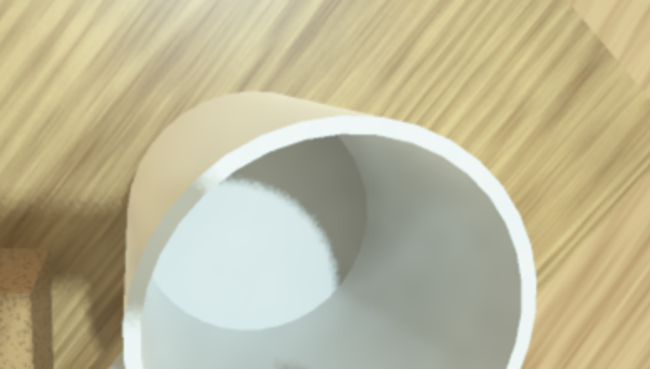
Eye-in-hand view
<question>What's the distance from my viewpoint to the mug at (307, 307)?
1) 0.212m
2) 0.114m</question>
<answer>1</answer>
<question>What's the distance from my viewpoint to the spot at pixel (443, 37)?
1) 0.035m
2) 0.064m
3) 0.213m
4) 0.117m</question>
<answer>3</answer>
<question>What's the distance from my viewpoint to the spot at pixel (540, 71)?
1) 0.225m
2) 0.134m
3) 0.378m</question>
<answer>1</answer>
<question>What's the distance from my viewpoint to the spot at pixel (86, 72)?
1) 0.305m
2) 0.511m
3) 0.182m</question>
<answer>3</answer>
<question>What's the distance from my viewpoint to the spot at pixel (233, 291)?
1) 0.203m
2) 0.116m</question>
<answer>1</answer>
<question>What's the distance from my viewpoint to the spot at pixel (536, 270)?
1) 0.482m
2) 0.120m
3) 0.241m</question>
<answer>3</answer>
